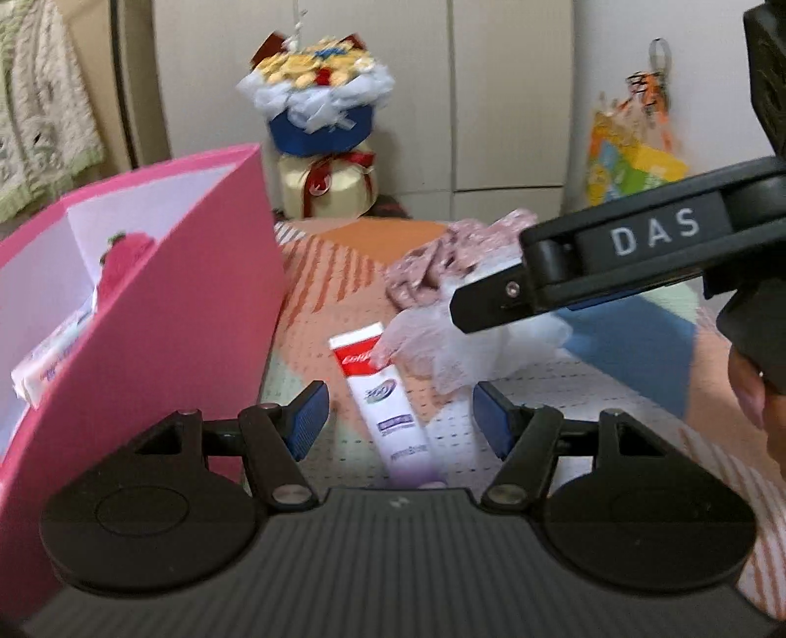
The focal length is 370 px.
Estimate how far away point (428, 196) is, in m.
0.907
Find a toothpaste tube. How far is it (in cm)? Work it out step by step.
Location: (378, 390)
Endpoints: (365, 421), (409, 403)
Apparent size = √((409 - 365)² + (421 - 403)²) = 48 px
Physical size ≈ 2.3 cm
Distance = focal length × physical size / apparent size = 370 × 2.3 / 48 = 17.7 cm
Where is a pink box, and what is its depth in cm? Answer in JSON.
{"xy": [184, 335], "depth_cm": 11.5}
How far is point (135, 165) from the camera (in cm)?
53.3
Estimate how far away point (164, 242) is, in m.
0.105
